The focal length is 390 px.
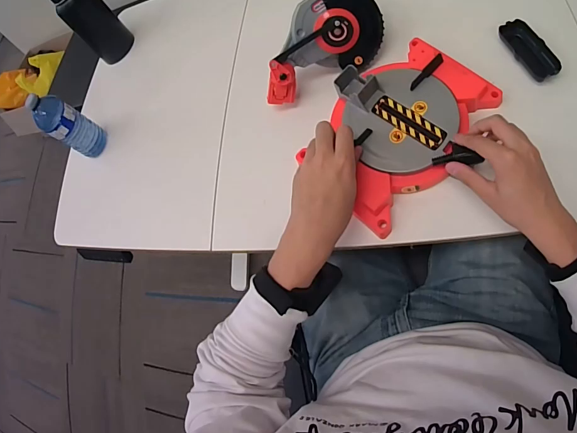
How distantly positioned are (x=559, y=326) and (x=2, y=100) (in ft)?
8.573

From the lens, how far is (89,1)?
2.165ft

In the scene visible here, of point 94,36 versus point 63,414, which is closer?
point 94,36

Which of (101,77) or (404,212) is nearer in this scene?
(404,212)

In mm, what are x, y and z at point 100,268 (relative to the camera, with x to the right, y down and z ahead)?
(-908, 268, 1693)

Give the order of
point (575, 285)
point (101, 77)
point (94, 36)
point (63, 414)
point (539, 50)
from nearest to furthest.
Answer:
point (575, 285) → point (539, 50) → point (94, 36) → point (101, 77) → point (63, 414)

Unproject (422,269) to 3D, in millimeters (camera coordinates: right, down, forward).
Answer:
(243, 103, 681)

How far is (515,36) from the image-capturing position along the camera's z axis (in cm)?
47.0

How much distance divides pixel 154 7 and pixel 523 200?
901 mm

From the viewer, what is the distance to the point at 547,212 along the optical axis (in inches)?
13.04

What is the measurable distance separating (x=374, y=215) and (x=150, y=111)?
491 mm

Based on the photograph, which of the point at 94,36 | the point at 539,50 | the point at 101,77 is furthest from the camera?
the point at 101,77

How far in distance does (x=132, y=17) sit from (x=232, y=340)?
2.720 feet

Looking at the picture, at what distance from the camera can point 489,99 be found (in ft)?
1.479

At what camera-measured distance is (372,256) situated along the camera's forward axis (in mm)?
631

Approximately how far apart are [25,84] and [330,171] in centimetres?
196.0

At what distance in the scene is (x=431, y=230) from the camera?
0.479 m

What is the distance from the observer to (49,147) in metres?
2.053

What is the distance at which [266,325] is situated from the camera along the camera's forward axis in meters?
0.424

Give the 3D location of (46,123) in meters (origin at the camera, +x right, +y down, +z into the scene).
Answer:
(-0.455, -0.146, 0.597)

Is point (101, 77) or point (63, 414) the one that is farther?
point (63, 414)

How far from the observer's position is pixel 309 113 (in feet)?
1.896

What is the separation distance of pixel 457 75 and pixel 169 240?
0.502 metres
